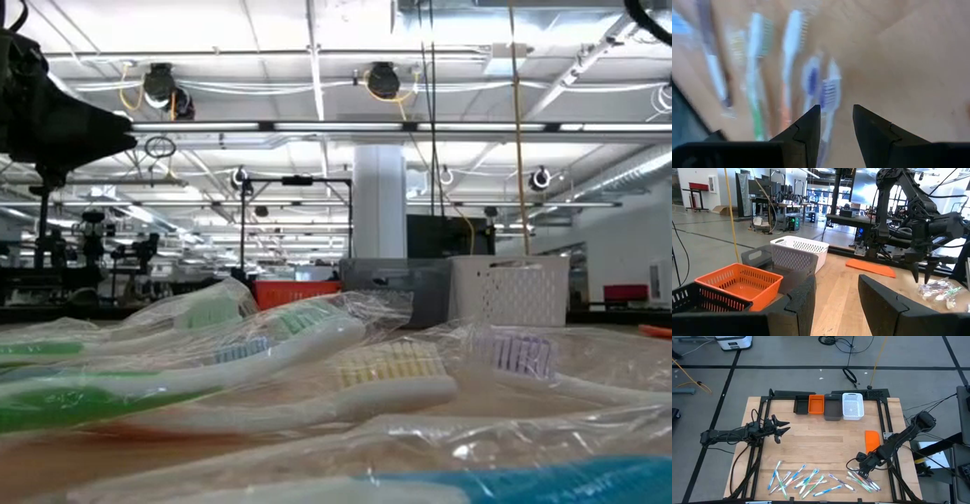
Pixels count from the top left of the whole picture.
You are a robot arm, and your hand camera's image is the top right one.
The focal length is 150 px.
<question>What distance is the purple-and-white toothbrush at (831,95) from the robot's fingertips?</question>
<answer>2.4 cm</answer>
